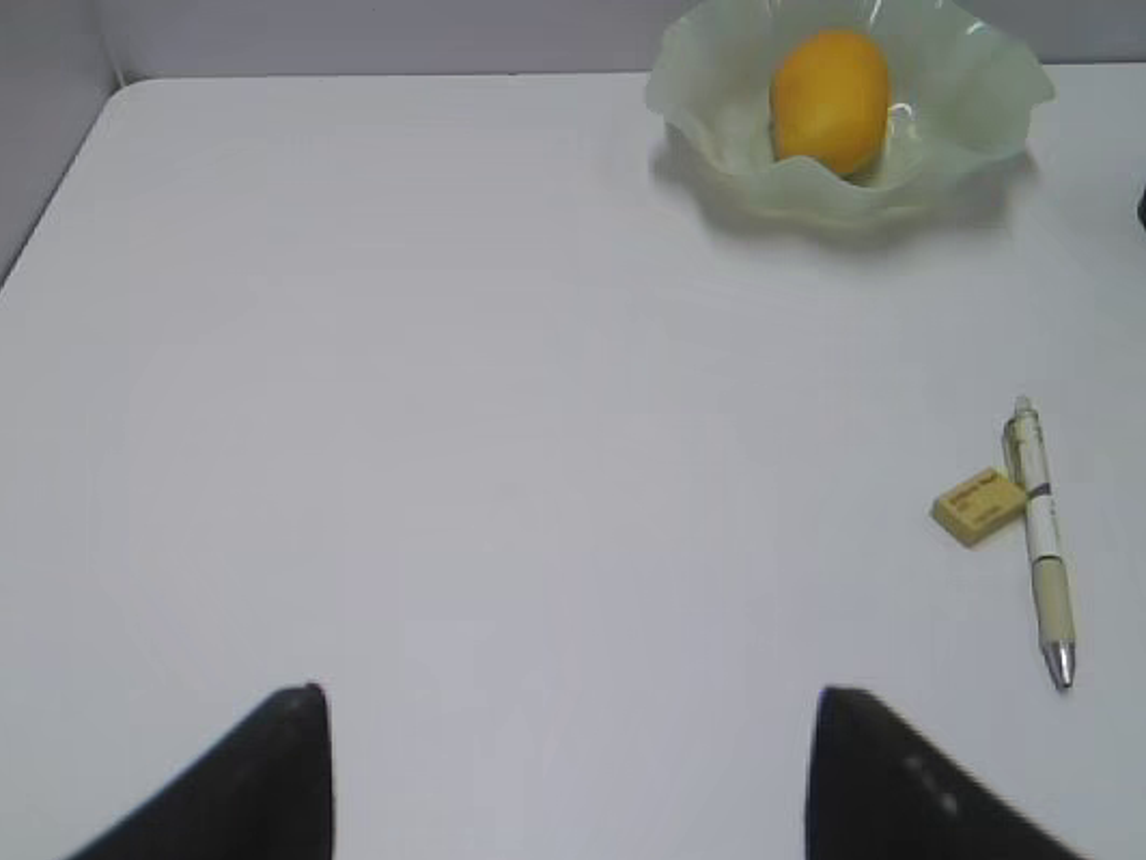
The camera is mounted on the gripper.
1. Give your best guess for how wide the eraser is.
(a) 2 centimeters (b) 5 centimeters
a
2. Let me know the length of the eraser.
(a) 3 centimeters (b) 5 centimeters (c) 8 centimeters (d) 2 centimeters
a
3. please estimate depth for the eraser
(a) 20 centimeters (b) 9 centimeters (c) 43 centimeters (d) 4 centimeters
c
